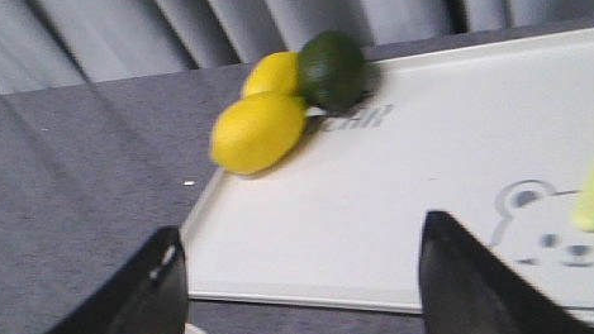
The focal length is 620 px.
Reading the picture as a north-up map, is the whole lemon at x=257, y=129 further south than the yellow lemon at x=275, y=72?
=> Yes
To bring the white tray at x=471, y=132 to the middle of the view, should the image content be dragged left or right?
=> Left
